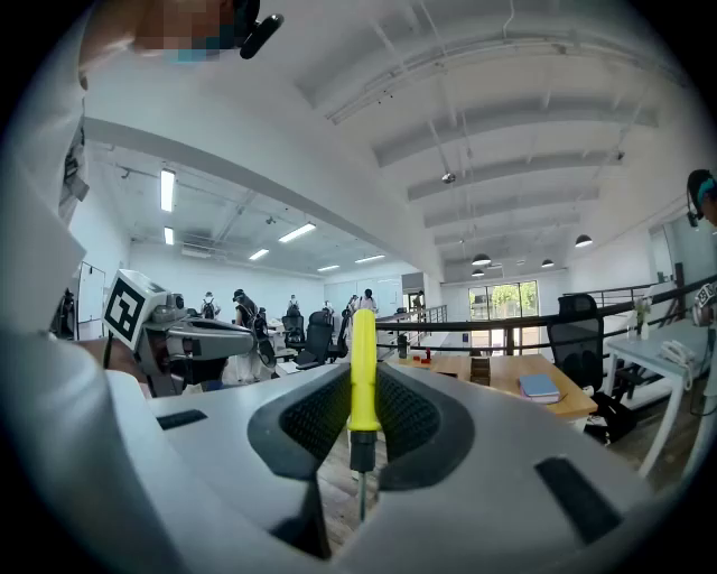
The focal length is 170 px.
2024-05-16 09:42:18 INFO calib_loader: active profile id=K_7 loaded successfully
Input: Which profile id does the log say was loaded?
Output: K_7
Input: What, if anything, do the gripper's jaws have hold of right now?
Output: The gripper is holding a screwdriver with a yellow handle, pointing downward.
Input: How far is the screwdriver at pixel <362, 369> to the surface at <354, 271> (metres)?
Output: 6.6 m
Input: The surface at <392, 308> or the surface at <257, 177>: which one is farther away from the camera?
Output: The surface at <392, 308>
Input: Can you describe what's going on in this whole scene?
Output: This is a wide fisheye view of a bright, white-walled workspace with an arched, beamed ceiling, hanging lamps and strip lights. A gripper fills the foreground, with desks, office chairs and a railing beyond it. Several people are in the background on the left, and a bright window shows greenery outside.
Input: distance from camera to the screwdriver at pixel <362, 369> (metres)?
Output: 0.1 m
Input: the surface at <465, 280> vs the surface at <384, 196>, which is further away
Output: The surface at <465, 280>
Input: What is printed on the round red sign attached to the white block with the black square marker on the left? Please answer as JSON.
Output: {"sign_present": false, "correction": "There is no round red sign on the white block; it carries a black-and-white square marker."}
